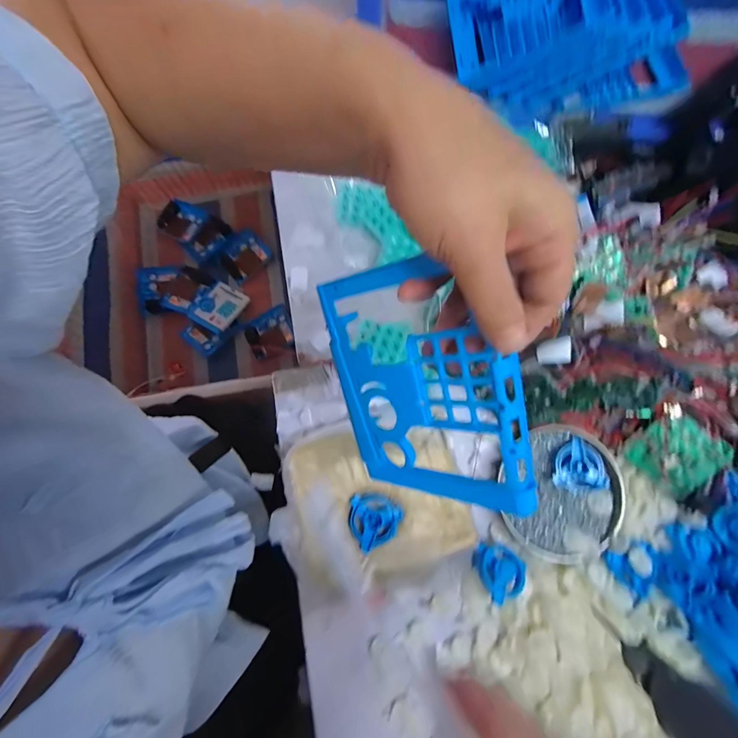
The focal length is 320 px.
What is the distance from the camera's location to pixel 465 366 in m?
0.185

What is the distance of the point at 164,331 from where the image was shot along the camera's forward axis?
3.421ft

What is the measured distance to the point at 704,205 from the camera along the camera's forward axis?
29.1 centimetres

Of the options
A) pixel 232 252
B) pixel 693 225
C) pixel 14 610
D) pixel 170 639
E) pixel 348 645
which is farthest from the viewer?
pixel 232 252

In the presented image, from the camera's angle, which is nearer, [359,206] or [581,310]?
[581,310]

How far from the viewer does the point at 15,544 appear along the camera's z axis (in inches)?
6.18

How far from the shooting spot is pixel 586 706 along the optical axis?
30.7 cm

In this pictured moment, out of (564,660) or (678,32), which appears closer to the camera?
(564,660)

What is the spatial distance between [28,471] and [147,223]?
1222mm

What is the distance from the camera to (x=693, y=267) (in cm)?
32.0

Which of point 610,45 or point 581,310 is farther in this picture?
point 610,45

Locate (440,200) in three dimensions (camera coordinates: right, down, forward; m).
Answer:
(0.029, -0.068, 0.131)

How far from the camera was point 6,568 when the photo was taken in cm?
15.2

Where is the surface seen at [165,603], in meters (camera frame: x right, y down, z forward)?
(-0.133, 0.153, 0.212)

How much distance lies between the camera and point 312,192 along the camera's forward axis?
0.424 meters

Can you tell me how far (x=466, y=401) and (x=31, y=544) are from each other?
0.782ft

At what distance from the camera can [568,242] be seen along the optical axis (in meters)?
0.143

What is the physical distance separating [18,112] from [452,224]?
0.696ft

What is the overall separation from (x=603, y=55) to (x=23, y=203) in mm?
569

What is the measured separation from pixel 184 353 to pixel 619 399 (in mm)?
1112

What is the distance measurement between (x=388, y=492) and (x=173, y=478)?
204mm

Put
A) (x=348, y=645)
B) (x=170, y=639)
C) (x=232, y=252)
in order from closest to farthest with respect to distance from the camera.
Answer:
1. (x=170, y=639)
2. (x=348, y=645)
3. (x=232, y=252)

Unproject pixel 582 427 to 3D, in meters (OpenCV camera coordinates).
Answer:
(0.241, 0.066, 0.366)
